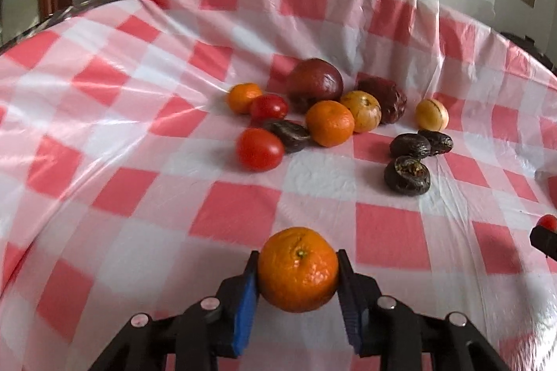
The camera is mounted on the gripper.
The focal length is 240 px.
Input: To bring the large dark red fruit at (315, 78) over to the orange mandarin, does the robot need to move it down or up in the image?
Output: down
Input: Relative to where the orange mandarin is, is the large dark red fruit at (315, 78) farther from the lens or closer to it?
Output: farther
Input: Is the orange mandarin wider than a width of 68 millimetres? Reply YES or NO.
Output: NO
